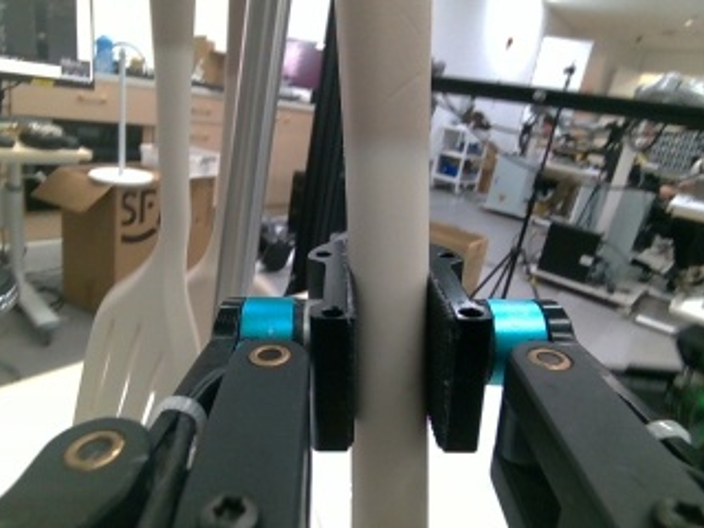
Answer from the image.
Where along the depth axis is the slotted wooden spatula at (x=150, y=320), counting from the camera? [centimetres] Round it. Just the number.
21
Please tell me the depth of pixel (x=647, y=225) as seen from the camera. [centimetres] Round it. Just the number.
334
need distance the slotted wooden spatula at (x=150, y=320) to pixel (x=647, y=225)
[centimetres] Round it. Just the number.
380
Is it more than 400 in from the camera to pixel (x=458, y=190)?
no
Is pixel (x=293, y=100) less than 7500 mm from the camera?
yes
